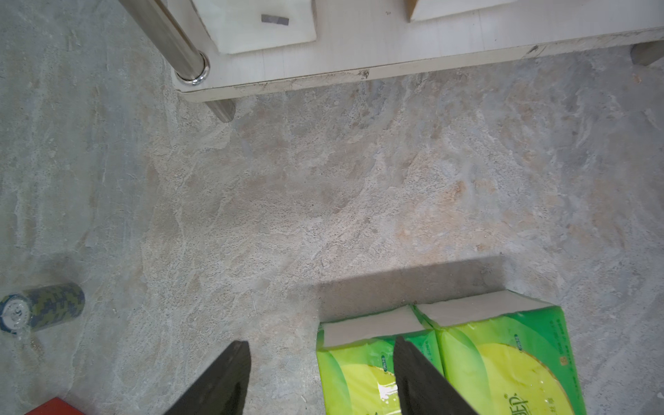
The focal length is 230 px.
What move in the plane at right angles to the fingers makes the tool tip face the metal leg at pixel (190,64) head-on (m)? Round it. I'd say 0.10 metres to the left and 0.11 metres up.
Is the metal leg at pixel (190,64) beyond where the jaws end up after a 0.08 metres advance along their pointing direction? True or false? True
Whether the green pack at pixel (356,342) is to the gripper's right. True or false? True
By how much should the gripper move forward to bring its tips level with the green pack at pixel (356,342) (m)? Round it. 0.06 metres forward.
